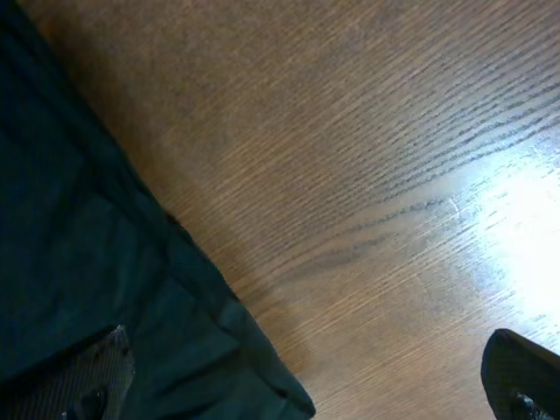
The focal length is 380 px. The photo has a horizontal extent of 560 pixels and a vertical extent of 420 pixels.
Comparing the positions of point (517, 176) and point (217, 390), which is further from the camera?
point (217, 390)

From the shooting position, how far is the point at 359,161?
0.595ft

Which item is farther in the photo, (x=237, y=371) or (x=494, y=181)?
(x=237, y=371)

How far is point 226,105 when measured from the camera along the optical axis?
0.573 feet

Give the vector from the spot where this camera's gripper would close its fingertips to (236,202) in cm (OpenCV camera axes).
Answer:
(-2.8, -3.8, 9.7)

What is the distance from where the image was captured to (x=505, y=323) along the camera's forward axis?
0.212 meters

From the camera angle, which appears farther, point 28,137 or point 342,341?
point 342,341

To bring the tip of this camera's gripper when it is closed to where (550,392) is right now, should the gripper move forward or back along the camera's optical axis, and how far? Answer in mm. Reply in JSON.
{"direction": "back", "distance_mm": 28}

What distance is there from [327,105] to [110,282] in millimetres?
140

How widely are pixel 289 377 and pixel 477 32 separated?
0.657 ft

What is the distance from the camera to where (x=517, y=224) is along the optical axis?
189 mm

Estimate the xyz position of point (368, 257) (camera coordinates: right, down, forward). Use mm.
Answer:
(47, 25, 199)

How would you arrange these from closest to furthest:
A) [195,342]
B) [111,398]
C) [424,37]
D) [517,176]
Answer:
1. [111,398]
2. [424,37]
3. [517,176]
4. [195,342]

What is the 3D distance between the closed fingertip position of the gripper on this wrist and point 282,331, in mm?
129

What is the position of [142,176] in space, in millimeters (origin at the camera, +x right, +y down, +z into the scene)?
(-66, -16, 189)

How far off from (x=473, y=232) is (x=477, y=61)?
0.085 meters

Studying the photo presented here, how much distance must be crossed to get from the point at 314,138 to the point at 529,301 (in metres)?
0.156

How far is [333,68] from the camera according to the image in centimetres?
16.7

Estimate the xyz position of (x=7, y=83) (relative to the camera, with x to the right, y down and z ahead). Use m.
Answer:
(-0.116, -0.054, 0.169)

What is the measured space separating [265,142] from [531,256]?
0.155 m

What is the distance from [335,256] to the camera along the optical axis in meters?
0.200

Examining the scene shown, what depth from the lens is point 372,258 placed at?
20.0 centimetres

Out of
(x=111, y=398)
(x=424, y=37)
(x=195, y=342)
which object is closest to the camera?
(x=111, y=398)

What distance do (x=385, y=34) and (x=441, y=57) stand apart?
0.090 feet

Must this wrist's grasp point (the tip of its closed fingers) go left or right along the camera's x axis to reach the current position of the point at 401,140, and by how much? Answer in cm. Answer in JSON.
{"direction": "right", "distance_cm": 5.2}

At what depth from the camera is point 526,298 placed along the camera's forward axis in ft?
0.674

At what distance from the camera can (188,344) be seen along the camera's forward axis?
0.209 m
